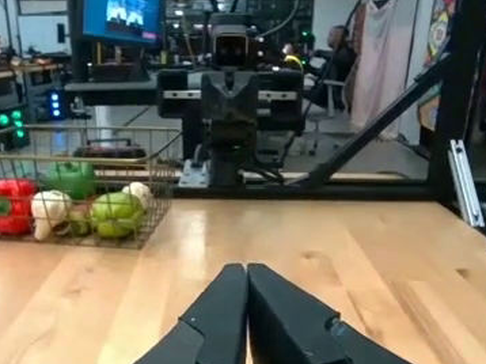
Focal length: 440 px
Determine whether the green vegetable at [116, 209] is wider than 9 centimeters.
No
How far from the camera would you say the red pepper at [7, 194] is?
~59.0 centimeters
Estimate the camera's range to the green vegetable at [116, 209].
~57.8 centimeters
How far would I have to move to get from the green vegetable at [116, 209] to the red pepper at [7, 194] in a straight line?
~15.1 centimeters
